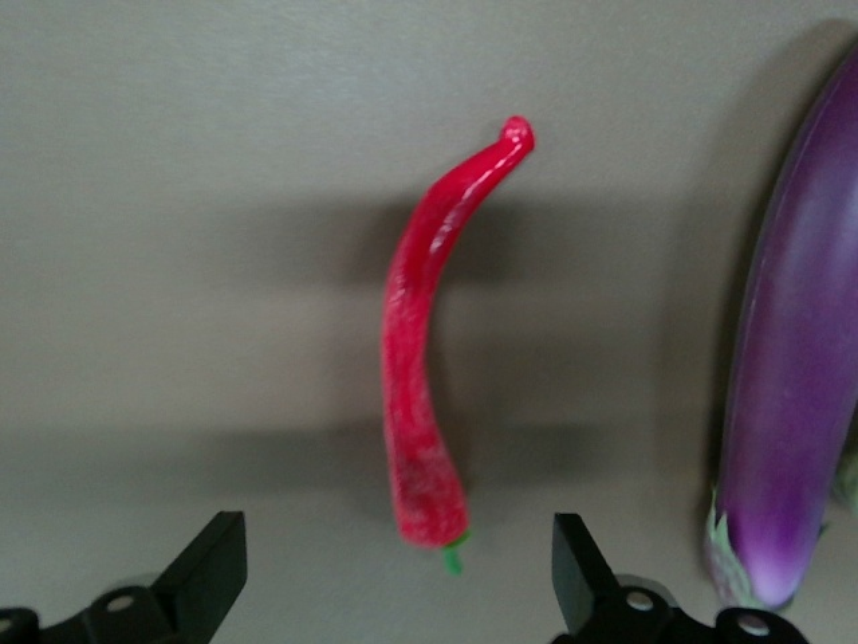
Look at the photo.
**From the camera's view, which side of the long glossy purple eggplant near x=794, y=379 should I push, right or left, to slide it toward the red chili pepper near x=431, y=509?**
Right

**Which direction, left or right, is a sideways-moving arm going if it passes over the long glossy purple eggplant near x=794, y=379 before the red chili pepper near x=431, y=509?**
Left

